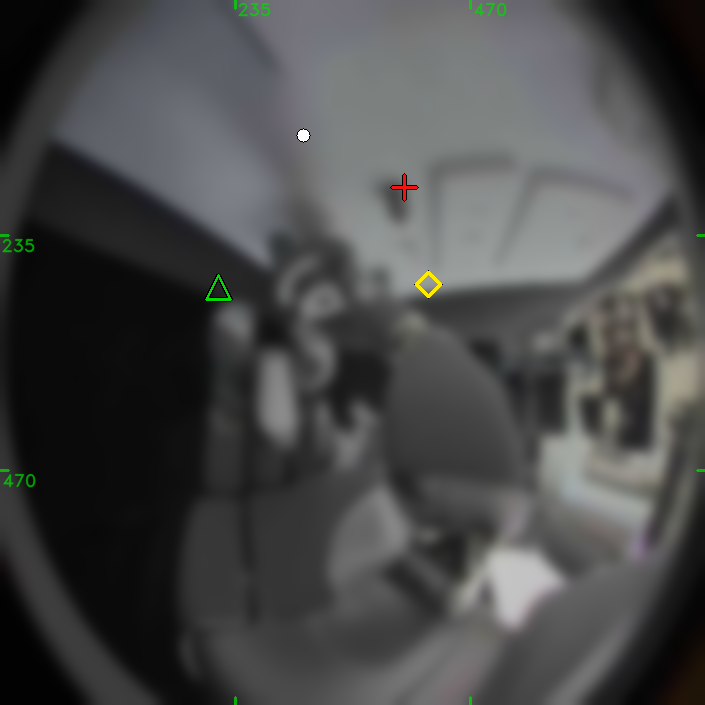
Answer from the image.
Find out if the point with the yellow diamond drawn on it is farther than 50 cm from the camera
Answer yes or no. No.
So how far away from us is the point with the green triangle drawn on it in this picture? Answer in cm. Roughly 21.3 cm.
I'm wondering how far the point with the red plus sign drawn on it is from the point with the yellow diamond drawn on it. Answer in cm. Roughly 13.4 cm.
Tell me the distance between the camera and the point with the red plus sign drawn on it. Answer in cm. Roughly 10.2 cm.
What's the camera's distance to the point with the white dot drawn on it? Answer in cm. Roughly 7.3 cm.
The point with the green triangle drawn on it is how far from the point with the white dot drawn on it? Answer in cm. Roughly 20.1 cm.
